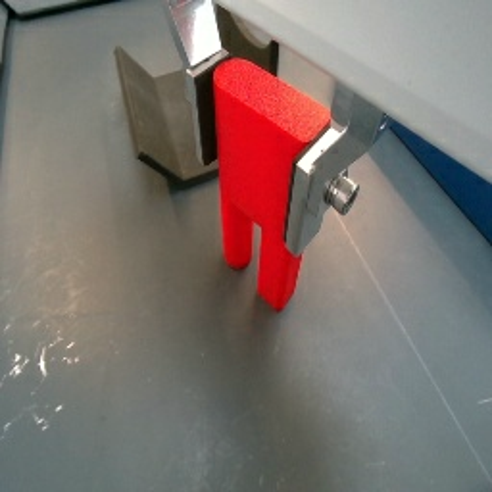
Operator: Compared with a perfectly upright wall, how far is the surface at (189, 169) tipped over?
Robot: 89°
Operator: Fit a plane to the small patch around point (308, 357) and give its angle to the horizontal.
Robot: 0°
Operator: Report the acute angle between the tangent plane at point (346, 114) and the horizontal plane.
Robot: 81°
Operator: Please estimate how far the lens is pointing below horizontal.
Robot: 54°
